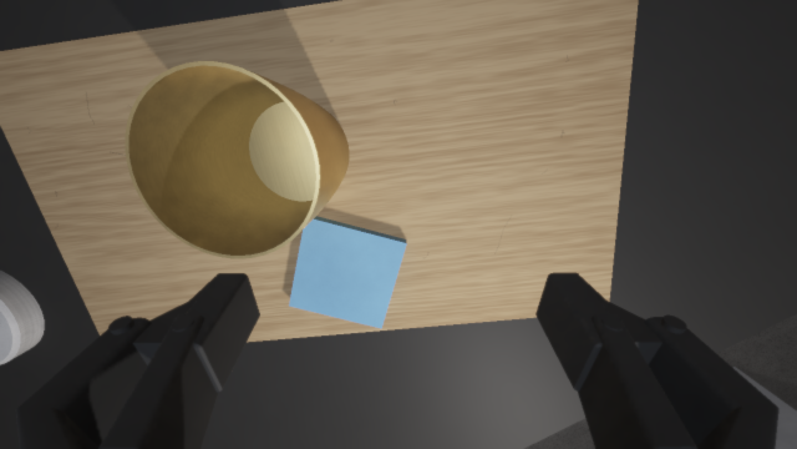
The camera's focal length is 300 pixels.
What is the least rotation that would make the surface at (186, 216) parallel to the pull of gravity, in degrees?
1 degree
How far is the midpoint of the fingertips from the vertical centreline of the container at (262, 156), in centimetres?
8.2 centimeters
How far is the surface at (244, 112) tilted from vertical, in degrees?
5 degrees
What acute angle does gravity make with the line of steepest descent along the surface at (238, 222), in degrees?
2 degrees
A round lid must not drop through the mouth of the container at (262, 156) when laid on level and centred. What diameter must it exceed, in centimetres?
7.8 centimeters
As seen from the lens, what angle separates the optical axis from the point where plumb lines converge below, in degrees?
17 degrees
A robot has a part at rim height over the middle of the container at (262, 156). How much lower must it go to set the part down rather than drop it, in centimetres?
9.2 centimeters
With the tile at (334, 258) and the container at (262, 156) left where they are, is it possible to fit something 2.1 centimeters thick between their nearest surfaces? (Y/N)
N
